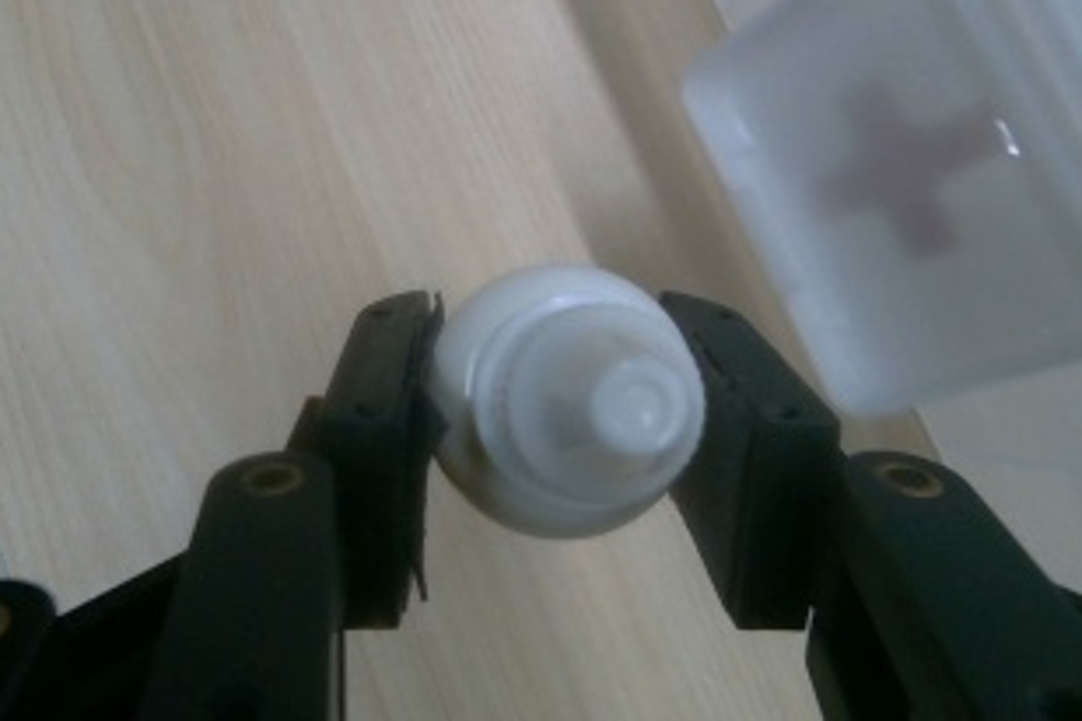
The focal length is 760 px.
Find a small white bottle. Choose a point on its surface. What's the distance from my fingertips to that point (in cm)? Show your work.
Where the fingertips would meet: at (531, 344), depth: about 11.2 cm
Small white bottle: at (572, 407), depth: about 7.6 cm
Ahead = object depth - fingertip depth = 7.6 - 11.2 = -3.6 cm
Right of the fingertips: about 0.1 cm
Down from the fingertips: about 0.4 cm
Straight-line distance = sqrt(ahead^2 + right^2 + down^2) = sqrt((-3.6)^2 + 0.1^2 + 0.4^2) = 3.6 cm
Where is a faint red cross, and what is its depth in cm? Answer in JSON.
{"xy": [912, 173], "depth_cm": 12.1}
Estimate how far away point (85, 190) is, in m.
0.189
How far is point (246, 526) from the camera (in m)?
0.063
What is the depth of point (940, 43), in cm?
11.0
